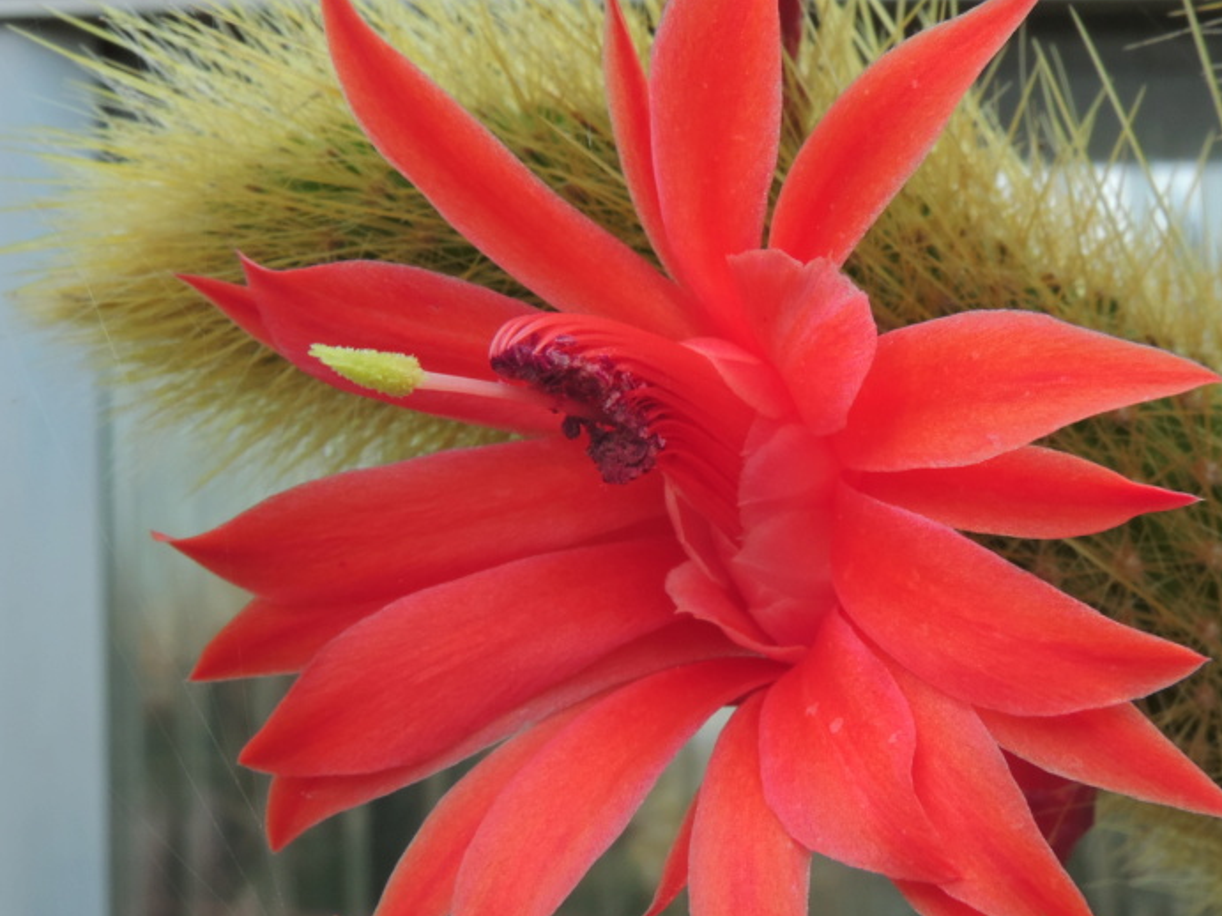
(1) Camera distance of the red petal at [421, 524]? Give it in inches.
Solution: 4.4 in
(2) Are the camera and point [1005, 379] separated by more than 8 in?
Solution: no
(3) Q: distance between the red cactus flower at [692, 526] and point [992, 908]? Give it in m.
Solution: 0.029 m
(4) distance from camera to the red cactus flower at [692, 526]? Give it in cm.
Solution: 11.5 cm
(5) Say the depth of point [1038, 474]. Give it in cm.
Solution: 10.2 cm
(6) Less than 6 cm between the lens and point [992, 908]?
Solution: no
